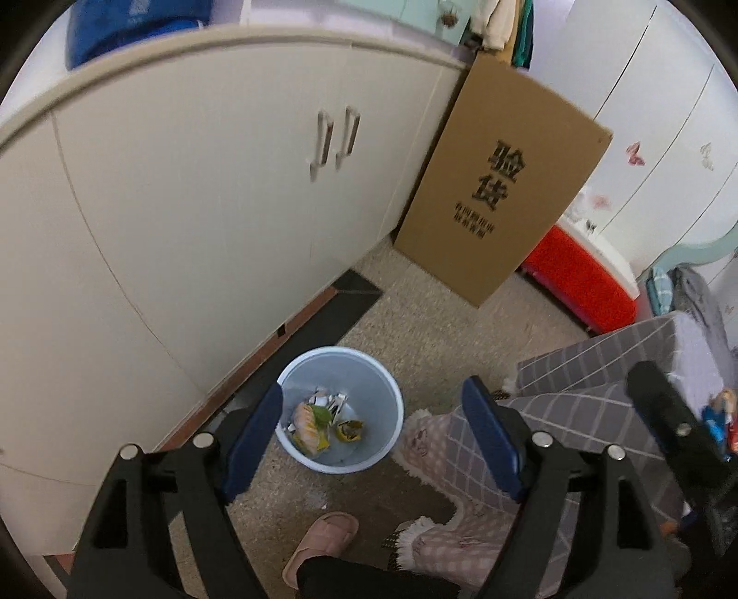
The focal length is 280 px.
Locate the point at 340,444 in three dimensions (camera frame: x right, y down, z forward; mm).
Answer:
(-73, 329, 627)

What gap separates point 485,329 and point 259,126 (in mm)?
1000

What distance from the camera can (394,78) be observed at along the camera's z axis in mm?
406

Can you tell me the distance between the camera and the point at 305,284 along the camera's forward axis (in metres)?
0.720

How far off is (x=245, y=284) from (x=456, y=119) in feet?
2.386

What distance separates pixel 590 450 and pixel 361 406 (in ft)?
1.819

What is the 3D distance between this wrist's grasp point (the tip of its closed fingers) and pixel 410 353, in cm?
78.2

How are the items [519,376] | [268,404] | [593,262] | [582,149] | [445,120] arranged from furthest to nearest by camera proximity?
[593,262]
[445,120]
[582,149]
[519,376]
[268,404]

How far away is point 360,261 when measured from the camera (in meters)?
1.058

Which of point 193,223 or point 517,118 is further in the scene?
point 517,118

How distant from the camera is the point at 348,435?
2.076 ft

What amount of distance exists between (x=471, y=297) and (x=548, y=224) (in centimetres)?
43.2

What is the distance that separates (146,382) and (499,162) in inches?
39.10

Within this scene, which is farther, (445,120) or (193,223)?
(445,120)

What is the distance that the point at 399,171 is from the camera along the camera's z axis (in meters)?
0.743

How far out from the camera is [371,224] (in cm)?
84.8

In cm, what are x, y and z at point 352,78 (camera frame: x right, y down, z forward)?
(-2.9, -35.6, 33.4)

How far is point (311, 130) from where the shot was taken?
0.361 metres

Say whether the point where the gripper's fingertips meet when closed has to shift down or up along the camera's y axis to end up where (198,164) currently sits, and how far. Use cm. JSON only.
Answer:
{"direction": "up", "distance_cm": 19.5}

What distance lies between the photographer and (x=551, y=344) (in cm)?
109.0

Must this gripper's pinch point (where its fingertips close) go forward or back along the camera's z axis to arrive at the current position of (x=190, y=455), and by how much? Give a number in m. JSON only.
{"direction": "back", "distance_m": 0.071}

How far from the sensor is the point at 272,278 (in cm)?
56.3

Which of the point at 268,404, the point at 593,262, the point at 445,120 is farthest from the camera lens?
the point at 593,262

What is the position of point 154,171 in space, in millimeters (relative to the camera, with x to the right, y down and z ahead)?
(-217, -137, 198)

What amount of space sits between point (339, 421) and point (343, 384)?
10.1 centimetres

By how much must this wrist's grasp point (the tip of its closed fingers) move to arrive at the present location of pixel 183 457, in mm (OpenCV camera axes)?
(-52, 7, -72)
